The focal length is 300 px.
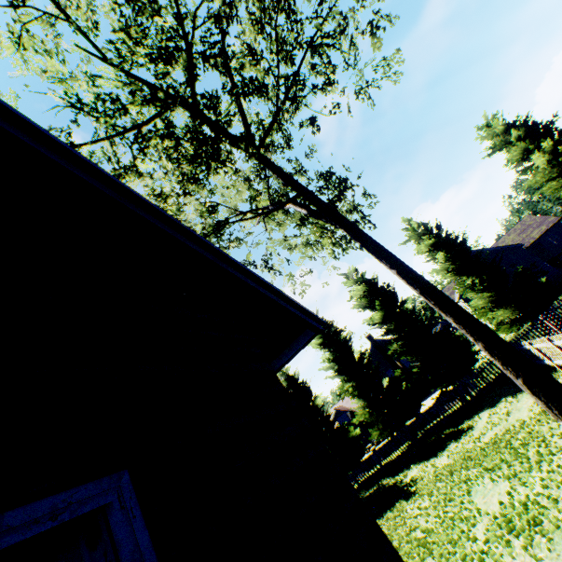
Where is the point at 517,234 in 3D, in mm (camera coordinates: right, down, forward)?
(40941, -8040, 52069)

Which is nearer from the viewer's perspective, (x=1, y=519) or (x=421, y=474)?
(x=1, y=519)

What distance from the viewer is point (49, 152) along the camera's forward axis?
2.10m

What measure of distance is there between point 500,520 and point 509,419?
6363 millimetres

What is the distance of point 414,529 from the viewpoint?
8.51m

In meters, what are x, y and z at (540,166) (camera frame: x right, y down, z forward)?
(18.27, -8.08, 21.30)

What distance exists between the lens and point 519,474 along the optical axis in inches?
273

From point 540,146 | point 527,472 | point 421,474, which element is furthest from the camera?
point 540,146

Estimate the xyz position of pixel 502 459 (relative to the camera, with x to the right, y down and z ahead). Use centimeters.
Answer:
(618, 499, 831)

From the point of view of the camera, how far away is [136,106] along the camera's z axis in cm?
1233

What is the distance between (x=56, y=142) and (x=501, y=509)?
378 inches

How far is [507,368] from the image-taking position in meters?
8.69

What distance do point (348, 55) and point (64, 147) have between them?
13961 mm

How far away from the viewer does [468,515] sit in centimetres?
704

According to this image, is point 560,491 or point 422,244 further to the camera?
point 422,244

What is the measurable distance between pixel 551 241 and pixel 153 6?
197 feet

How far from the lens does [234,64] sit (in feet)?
41.0

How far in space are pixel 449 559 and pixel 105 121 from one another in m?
16.9

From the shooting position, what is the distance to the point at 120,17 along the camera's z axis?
429 inches

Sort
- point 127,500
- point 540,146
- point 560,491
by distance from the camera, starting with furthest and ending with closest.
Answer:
point 540,146
point 560,491
point 127,500

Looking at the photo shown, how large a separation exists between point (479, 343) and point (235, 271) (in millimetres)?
9038

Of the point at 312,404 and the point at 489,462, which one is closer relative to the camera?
the point at 489,462

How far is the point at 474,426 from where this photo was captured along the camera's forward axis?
524 inches
